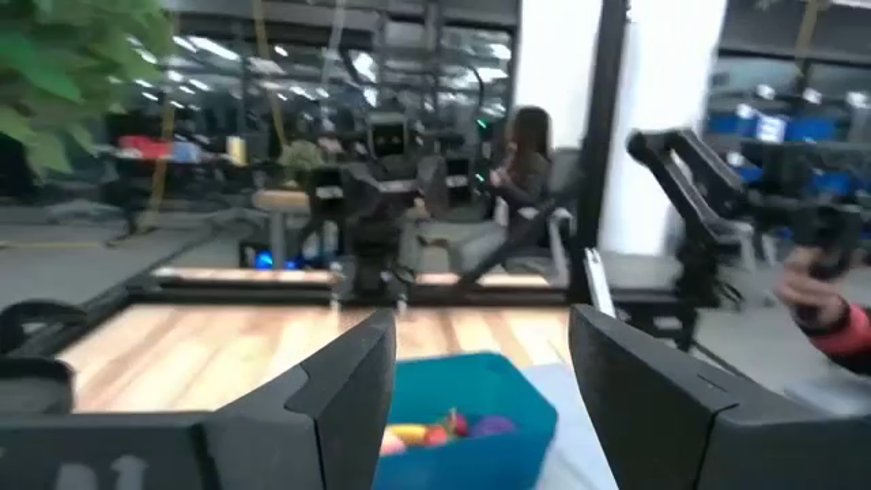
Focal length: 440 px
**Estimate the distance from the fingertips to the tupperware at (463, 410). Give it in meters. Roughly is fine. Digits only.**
0.35

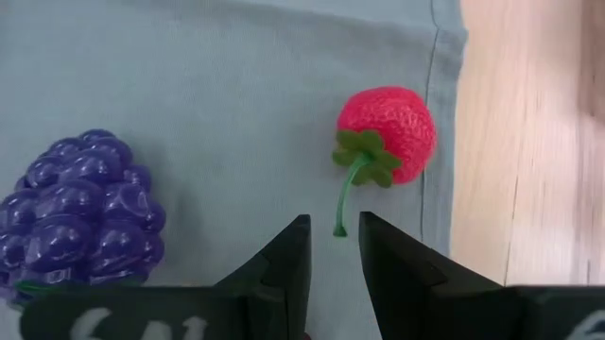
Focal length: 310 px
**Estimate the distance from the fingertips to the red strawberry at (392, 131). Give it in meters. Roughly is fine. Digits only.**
0.04

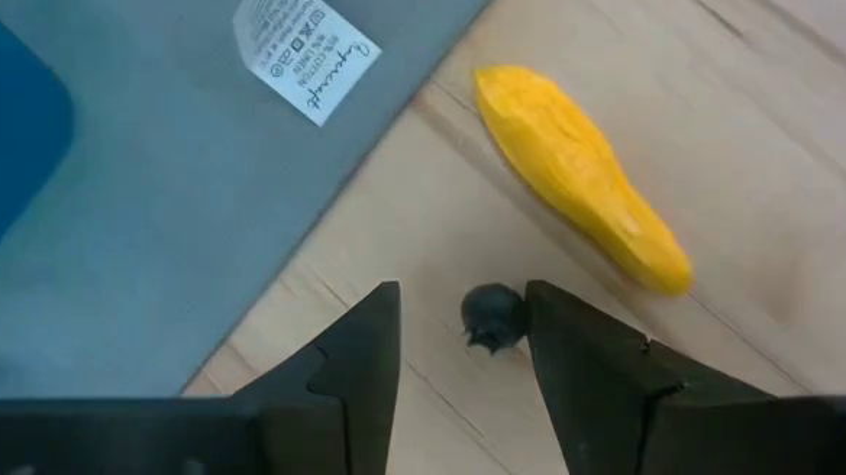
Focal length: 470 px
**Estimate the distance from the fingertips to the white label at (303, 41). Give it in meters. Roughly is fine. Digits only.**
0.08

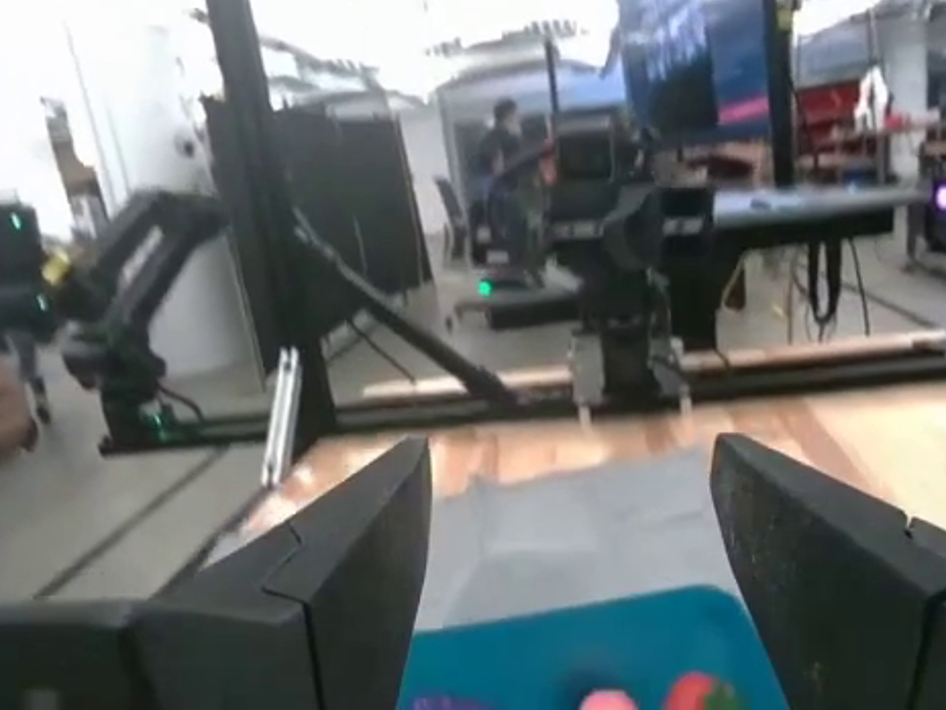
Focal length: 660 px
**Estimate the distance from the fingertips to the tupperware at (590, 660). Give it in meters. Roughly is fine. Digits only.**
0.25

